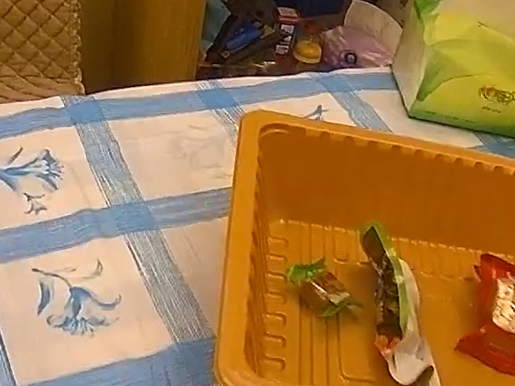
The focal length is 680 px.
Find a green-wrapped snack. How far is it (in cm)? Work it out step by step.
Position in the image: (319, 290)
Edge pixels: (299, 264), (338, 313)
Apparent size = √((338 − 299)² + (313 − 264)²) = 63 px
True size ≈ 3.8 cm
Distance = focal length × true size / apparent size = 680 × 3.8 / 63 = 41.0 cm
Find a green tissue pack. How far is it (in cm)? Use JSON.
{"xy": [456, 71], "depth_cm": 54.1}
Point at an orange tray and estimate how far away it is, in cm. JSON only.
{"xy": [309, 182], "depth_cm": 44.0}
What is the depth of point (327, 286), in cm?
39.9
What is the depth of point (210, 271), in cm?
41.0
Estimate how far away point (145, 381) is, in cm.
34.7
